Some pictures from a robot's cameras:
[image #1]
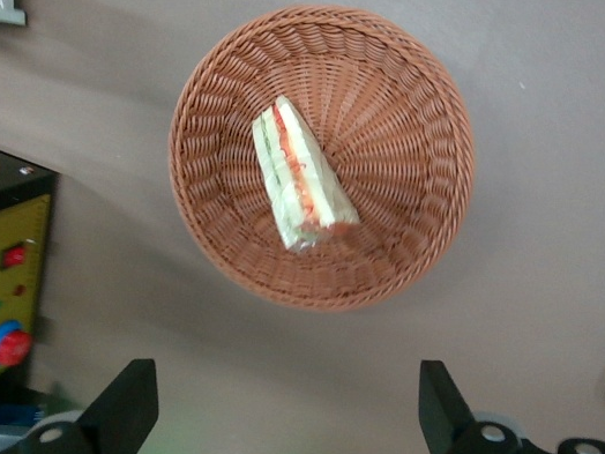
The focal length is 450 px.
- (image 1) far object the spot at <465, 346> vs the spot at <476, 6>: spot at <465, 346>
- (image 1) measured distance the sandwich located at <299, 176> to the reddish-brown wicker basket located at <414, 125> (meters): 0.136
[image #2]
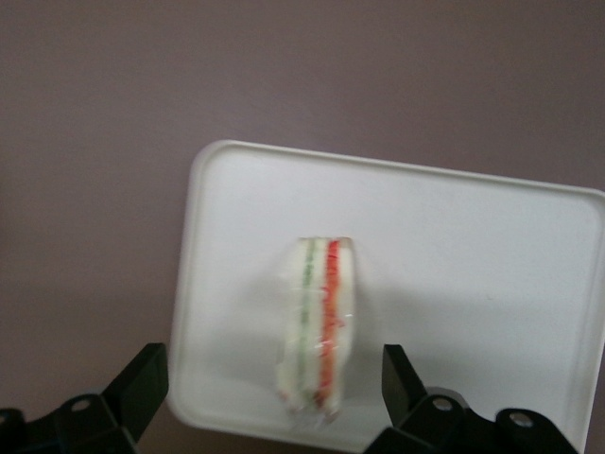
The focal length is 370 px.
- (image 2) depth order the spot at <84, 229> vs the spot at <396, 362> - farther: spot at <84, 229>
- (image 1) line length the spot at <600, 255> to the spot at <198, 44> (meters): 0.475
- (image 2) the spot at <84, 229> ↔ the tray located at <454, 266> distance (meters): 0.349
